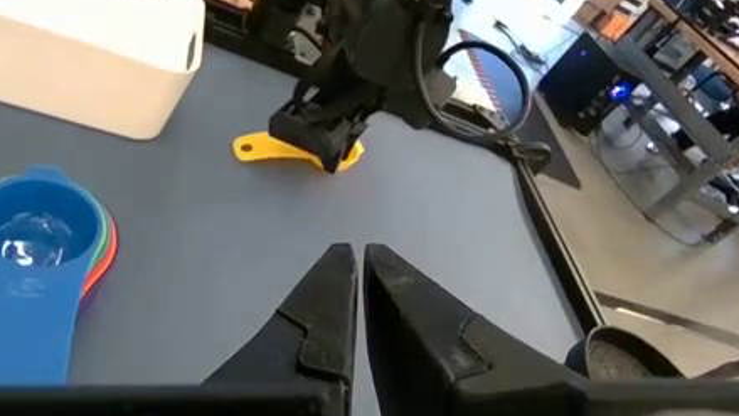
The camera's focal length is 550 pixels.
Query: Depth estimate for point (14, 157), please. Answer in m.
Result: The camera is separated from point (14, 157) by 0.356 metres.
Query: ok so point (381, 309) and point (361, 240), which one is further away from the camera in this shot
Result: For point (381, 309) versus point (361, 240), the deeper object is point (361, 240).
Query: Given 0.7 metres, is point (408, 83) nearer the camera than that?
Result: Yes
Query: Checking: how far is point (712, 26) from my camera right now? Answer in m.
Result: Looking through the camera, point (712, 26) is about 3.541 metres away.
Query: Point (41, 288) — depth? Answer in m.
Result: Point (41, 288) appears at a camera distance of 0.245 metres.
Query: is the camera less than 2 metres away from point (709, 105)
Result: No
